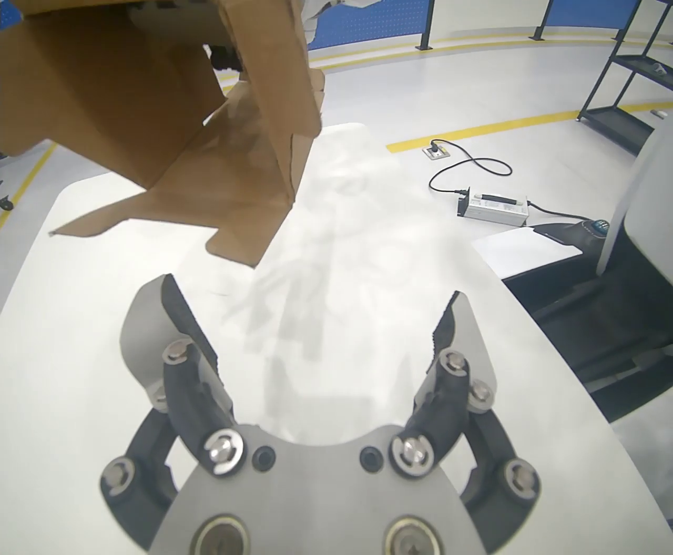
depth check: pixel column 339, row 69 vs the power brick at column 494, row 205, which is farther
I think pixel column 339, row 69.

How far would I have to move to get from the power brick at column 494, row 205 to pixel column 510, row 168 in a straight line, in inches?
approx 17.7 inches

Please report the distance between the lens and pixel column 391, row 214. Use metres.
About 0.343 metres.

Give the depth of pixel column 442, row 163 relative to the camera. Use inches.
Close to 54.5 inches.

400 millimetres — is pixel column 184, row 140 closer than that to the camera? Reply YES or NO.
YES

